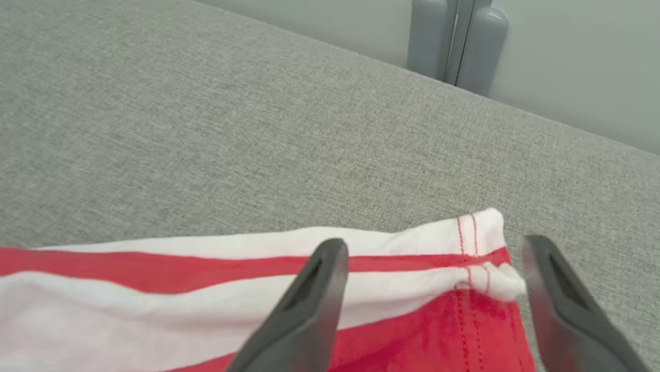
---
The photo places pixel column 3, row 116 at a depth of 222 mm.
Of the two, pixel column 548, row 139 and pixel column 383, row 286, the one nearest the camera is pixel column 383, row 286.
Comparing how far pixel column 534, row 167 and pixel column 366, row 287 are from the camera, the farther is pixel column 534, row 167.
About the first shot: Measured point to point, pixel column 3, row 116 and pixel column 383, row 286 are 184 mm apart.
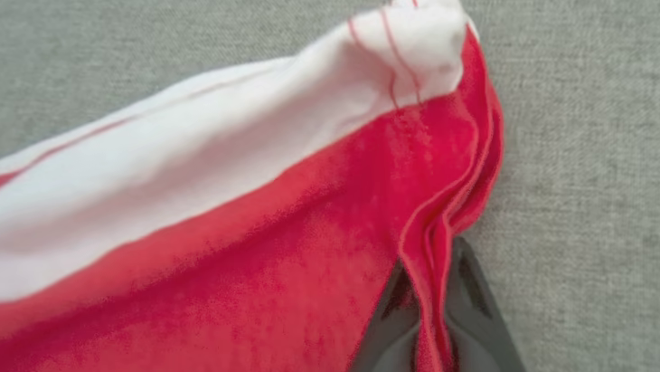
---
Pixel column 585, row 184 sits 89 mm from the camera.
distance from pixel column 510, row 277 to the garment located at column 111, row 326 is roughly 90 mm
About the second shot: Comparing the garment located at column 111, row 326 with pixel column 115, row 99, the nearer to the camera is the garment located at column 111, row 326.
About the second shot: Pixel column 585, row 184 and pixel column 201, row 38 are 110 mm apart.
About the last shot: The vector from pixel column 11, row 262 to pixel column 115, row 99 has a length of 49 mm.
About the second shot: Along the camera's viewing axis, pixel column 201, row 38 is 137 mm out.
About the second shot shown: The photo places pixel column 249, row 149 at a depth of 112 mm.
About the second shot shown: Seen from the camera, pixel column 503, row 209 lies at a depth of 93 mm.
